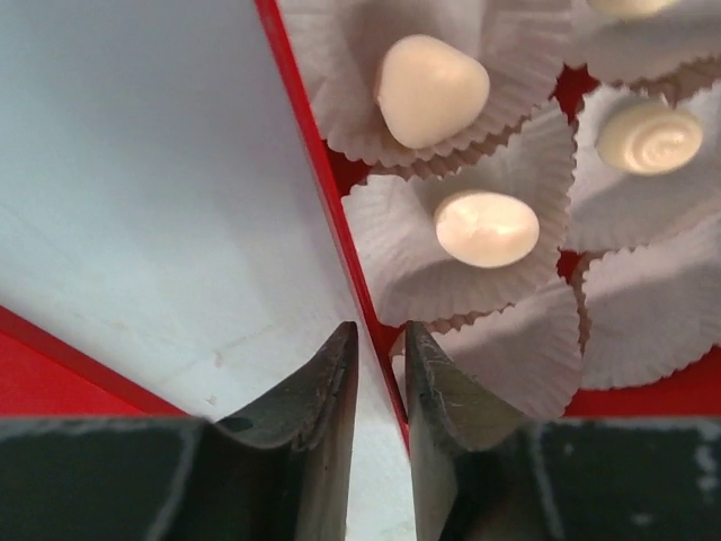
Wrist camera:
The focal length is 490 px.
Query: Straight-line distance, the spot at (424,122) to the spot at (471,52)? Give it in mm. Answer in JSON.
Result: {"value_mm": 27}
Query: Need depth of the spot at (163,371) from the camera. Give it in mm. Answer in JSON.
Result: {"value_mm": 190}
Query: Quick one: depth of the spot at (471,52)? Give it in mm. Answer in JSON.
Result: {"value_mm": 143}
